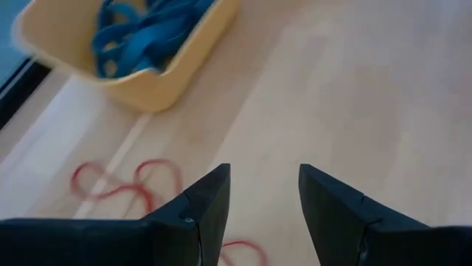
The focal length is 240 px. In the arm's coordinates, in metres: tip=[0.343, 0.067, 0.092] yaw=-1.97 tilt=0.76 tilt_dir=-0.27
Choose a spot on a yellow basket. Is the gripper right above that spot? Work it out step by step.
Yellow basket: at (53, 32)
Going straight down, the gripper lands at: (264, 205)
Offset right in the picture ≈ -0.190 m
Offset up in the picture ≈ 0.151 m
Picture right, in the arm's axes = (cos(yaw), sin(yaw)) = (cos(-1.97), sin(-1.97)) = (-0.389, -0.921)
Picture up, in the arm's axes = (-sin(yaw), cos(yaw)) = (0.921, -0.389)
Move = offset right · picture right + offset up · picture up = -0.190 · (-0.389, -0.921) + 0.151 · (0.921, -0.389) = (0.213, 0.116) m
Goal = tip + move = (0.343, 0.067) + (0.213, 0.116) = (0.556, 0.183) m
Distance to move = √(0.213² + 0.116²) = 0.243 m
Lined up (within 0.02 m)? 0.243 ≥ 0.02, so no
